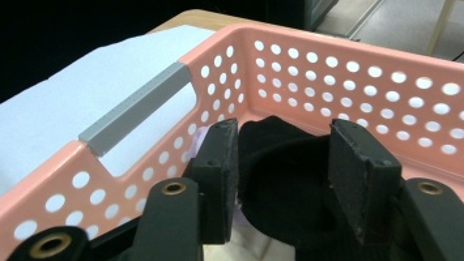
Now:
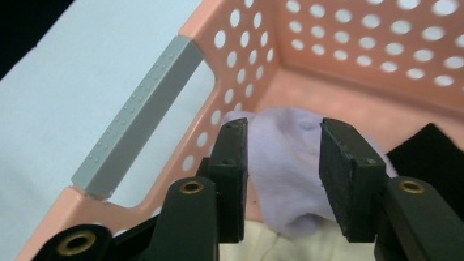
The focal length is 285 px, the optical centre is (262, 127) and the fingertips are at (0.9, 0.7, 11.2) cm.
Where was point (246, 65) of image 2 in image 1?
[221, 98]
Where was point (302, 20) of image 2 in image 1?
[266, 73]
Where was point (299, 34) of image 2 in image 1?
[264, 84]
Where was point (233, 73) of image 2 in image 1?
[210, 100]
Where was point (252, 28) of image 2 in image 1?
[230, 72]
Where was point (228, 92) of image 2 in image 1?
[204, 112]
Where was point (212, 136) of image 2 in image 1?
[187, 142]
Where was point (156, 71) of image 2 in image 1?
[157, 78]
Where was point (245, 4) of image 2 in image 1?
[226, 54]
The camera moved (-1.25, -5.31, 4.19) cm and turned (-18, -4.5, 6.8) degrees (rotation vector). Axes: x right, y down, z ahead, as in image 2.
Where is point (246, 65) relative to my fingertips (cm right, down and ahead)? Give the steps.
Match in image 1: (221, 98)
Lens distortion: small
Without the rotation = (221, 98) rotated by (18, 4.5, -6.8) degrees = (232, 6)
Shift in y = 6 - 65 = -59 px
Pixels from centre = 6 - 127 = -121 px
Depth = (focal length × move down - pixels from centre × move ahead) / shift = (285 × (-5.31) - (-121) × 4.19) / (-59) = (-1513.35 - (-506.99)) / (-59) = -1006.36 / (-59) = 17.1 cm
Right of the camera = (x - centre x) × depth / focal length = (246 - 262) × 17.1 / 285 = -1.0 cm
Down from the camera = (y - centre y) × depth / focal length = (65 - 127) × 17.1 / 285 = -3.7 cm
From the fingertips = (right, down, depth) - fingertips = (-1.0, -3.7, 17.1) - (0.9, 0.7, 11.2) = (-1.9, -4.4, 5.9) cm
Between the fingers? no
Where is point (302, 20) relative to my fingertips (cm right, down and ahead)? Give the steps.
Match in image 1: (266, 73)
Lens distortion: small
Without the rotation = (266, 73) rotated by (18, 4.5, -6.8) degrees = (277, -31)
Shift in y = -31 - 20 = -51 px
Pixels from centre = -31 - 127 = -158 px
Depth = (focal length × move down - pixels from centre × move ahead) / shift = (285 × (-5.31) - (-158) × 4.19) / (-51) = (-1513.35 - (-662.02)) / (-51) = -851.33 / (-51) = 16.7 cm
Right of the camera = (x - centre x) × depth / focal length = (302 - 262) × 16.7 / 285 = 2.3 cm
Down from the camera = (y - centre y) × depth / focal length = (20 - 127) × 16.7 / 285 = -6.3 cm
From the fingertips = (right, down, depth) - fingertips = (2.3, -6.3, 16.7) - (0.9, 0.7, 11.2) = (1.4, -7.0, 5.5) cm
Between the fingers? no
